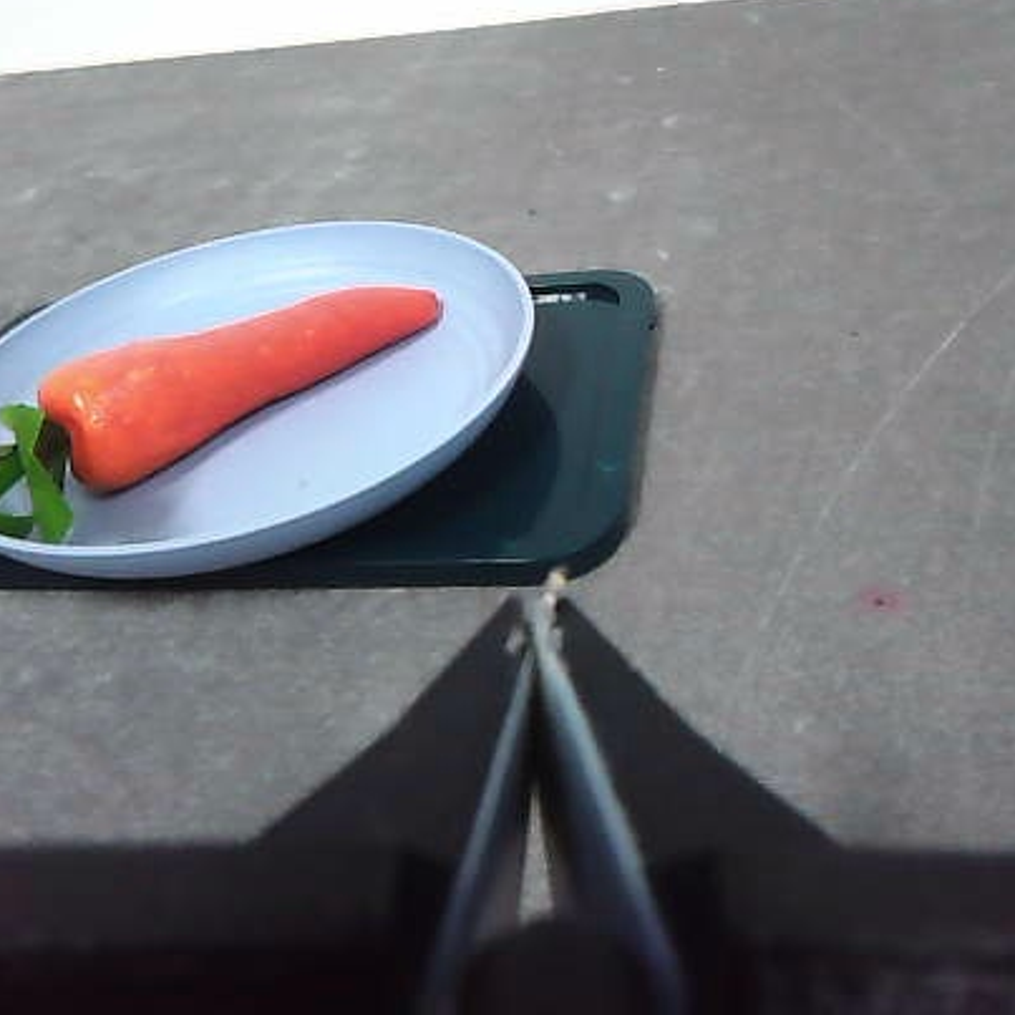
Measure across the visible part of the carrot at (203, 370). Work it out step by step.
Physical size ≈ 11.0 cm
Edge pixels: (71, 439), (361, 288)
Apparent size = √((361 - 71)² + (439 - 288)²) = 327 px
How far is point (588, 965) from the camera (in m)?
0.084
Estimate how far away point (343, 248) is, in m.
0.441
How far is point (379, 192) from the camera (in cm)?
54.8
